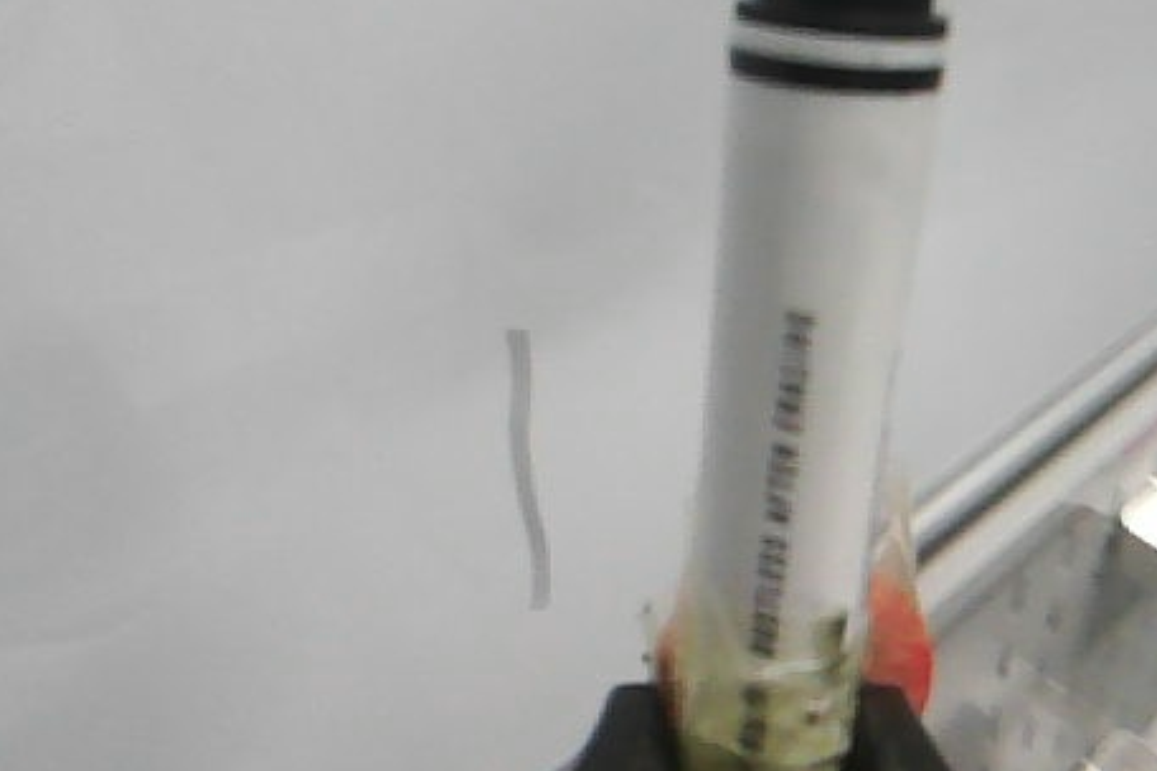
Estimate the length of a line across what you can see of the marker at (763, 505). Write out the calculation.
Actual span ≈ 1.3 cm
Edge pixels: (698, 499), (875, 516)
Span in the image = √((875 − 698)² + (516 − 499)²) = 178 px
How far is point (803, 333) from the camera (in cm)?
8.2
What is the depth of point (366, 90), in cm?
19.6
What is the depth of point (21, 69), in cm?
16.0
